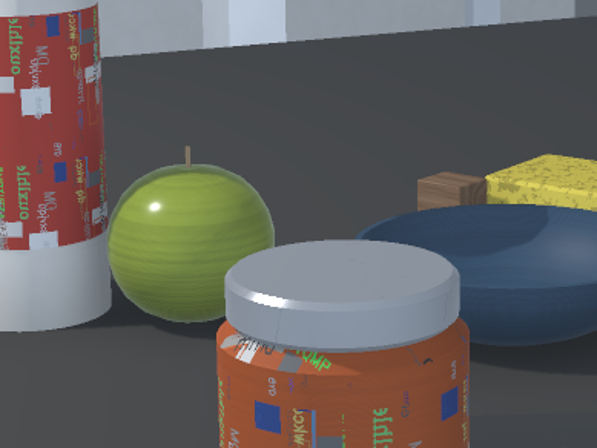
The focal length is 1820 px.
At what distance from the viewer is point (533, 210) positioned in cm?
91.6

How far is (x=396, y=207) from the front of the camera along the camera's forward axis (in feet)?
3.534

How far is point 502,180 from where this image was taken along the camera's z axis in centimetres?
100.8

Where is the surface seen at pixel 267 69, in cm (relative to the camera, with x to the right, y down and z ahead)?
(-2.6, -13.0, 153.4)

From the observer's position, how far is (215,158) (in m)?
1.213

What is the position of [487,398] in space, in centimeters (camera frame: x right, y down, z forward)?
(7.9, 7.3, 76.7)

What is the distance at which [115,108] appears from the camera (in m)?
1.387

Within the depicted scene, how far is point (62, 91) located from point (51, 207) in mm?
55

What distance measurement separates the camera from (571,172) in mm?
1018

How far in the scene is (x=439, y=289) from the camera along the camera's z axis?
0.534m

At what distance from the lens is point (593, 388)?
774 millimetres

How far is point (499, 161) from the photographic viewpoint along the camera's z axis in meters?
1.187

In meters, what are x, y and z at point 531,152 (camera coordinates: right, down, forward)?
(0.155, -0.047, 1.211)
